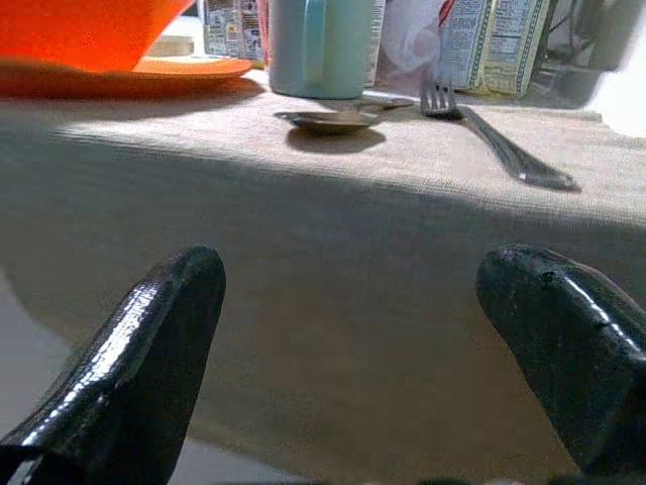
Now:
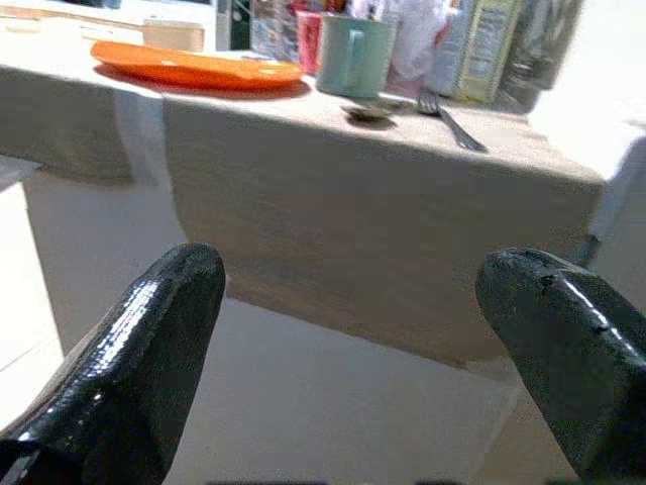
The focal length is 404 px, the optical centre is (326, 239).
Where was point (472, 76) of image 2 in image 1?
[497, 61]
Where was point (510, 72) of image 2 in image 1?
[544, 54]
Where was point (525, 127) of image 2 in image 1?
[598, 128]
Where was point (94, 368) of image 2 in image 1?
on the gripper
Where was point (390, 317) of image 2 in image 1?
out of view
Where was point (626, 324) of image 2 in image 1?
on the gripper
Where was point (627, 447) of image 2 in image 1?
on the gripper
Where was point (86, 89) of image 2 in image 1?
out of view
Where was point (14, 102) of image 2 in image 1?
out of view
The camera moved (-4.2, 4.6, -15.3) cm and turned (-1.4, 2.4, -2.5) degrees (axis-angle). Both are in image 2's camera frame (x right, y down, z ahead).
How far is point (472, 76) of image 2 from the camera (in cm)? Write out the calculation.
Same point in image 1: (497, 61)
Lens distortion: small
With the camera's turn undone = (497, 61) rotated by (1.4, -2.4, 2.5) degrees = (487, 60)
Parallax in y = 60 − 76 = -16 px
Pixels from centre = 60 − 239 = -179 px
Depth = (focal length × move down − pixels from centre × move ahead) ÷ parallax = (404 × 4.6 − (-179) × (-15.3)) ÷ (-16) = (1858.4 − 2738.7) ÷ (-16) = -880.3 ÷ (-16) = 55.0 cm
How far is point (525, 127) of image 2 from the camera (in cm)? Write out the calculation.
Same point in image 1: (598, 128)
Lens distortion: small
With the camera's turn undone = (598, 128) rotated by (1.4, -2.4, 2.5) degrees = (580, 132)
Parallax in x = 580 − 525 = 55 px
Pixels from centre = 580 − 326 = 254 px
Depth = (focal length × move right − pixels from centre × move ahead) ÷ parallax = (404 × (-4.2) − 254 × (-15.3)) ÷ 55 = (-1696.8 − (-3886.2)) ÷ 55 = 2189.4 ÷ 55 = 39.8 cm
